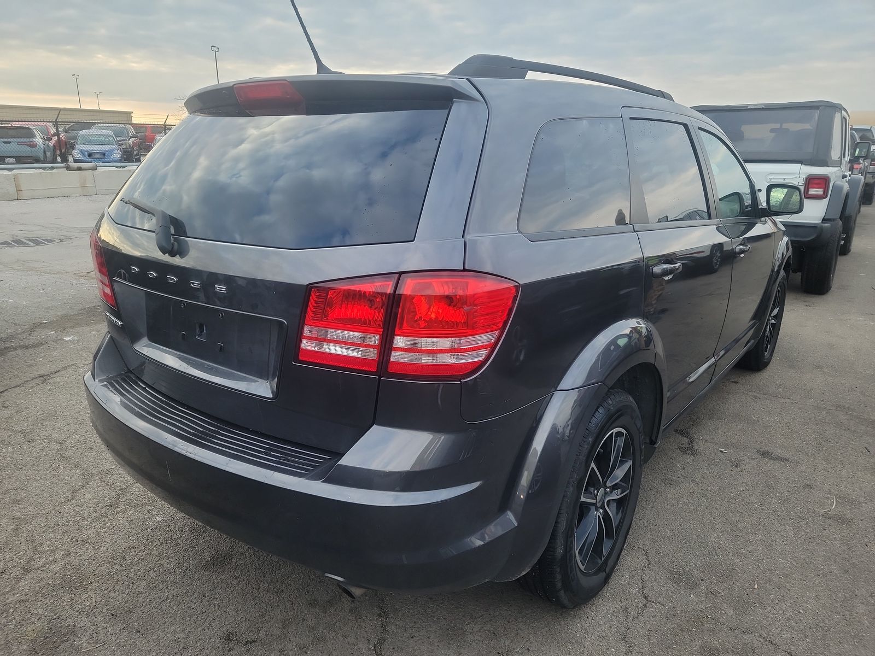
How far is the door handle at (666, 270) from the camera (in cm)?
191.2
